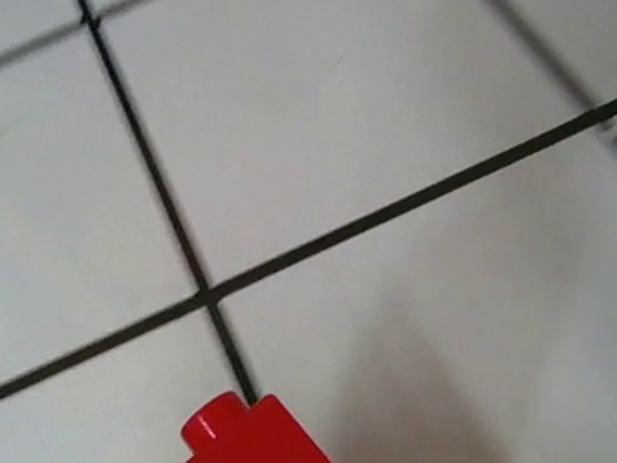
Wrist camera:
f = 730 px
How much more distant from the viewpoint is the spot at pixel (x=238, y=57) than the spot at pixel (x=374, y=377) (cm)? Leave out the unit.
4.6

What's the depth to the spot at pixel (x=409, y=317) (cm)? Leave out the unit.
15.6

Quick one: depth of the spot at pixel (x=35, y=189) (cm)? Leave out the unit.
18.3

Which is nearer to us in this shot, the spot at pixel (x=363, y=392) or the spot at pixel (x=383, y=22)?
spot at pixel (x=363, y=392)

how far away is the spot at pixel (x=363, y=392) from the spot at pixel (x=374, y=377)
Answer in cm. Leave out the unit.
0.4

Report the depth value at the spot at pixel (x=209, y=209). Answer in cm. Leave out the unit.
17.5

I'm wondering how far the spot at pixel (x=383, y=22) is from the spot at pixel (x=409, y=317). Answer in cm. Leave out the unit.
8.4

